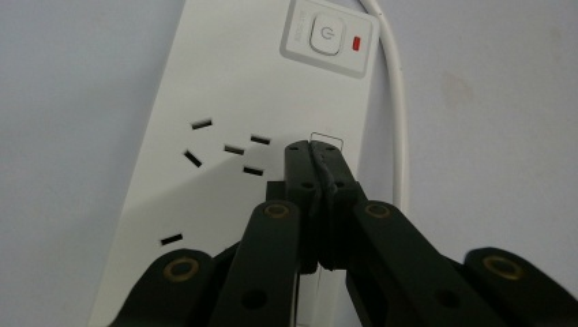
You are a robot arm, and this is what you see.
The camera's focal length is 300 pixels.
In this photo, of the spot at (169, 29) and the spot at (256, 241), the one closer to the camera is the spot at (256, 241).
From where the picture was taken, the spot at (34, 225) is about 0.122 m away.
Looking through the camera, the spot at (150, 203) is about 0.108 m away.
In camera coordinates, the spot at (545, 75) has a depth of 0.181 m.
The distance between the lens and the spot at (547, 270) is 0.163 m.
